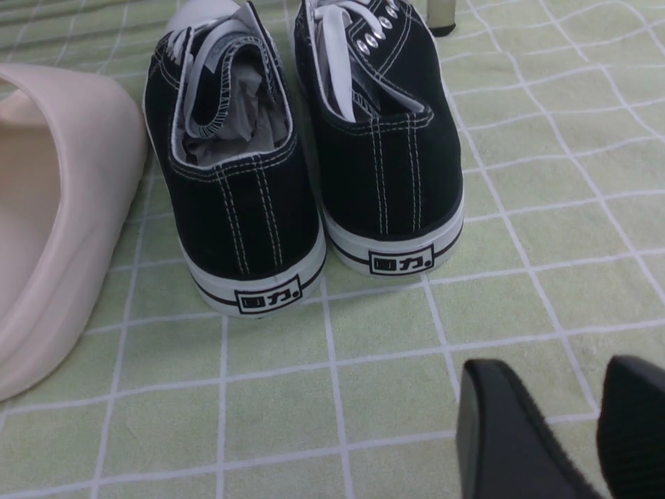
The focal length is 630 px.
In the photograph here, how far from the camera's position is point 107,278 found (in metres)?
0.331

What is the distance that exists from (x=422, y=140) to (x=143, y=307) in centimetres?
16.2

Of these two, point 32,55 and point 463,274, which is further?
point 32,55

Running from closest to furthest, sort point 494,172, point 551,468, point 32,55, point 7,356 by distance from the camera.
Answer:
point 551,468 → point 7,356 → point 494,172 → point 32,55

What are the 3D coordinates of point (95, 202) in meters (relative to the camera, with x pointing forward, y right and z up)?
(0.325, -0.124, 0.025)

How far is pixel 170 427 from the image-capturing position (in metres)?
0.261

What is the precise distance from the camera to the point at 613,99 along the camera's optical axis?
402 mm

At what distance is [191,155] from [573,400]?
0.189 m

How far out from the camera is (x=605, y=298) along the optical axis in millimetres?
289

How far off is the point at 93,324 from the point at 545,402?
0.694 feet

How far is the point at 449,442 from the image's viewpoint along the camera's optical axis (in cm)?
24.5

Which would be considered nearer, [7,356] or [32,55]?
[7,356]

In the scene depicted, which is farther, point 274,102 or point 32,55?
point 32,55

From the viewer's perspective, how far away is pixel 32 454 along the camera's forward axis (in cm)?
25.8

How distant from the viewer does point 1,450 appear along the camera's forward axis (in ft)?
0.857

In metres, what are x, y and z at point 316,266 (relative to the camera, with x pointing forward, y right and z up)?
(0.299, -0.008, -0.008)

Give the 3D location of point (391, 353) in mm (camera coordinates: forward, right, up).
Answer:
(278, 26, -46)

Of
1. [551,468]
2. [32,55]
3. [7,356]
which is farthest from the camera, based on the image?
[32,55]

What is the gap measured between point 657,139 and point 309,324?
230 millimetres

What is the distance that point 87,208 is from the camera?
12.53 inches

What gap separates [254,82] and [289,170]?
6.0 centimetres

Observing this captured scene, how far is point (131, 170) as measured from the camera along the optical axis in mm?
369

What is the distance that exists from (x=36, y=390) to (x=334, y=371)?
13.7cm
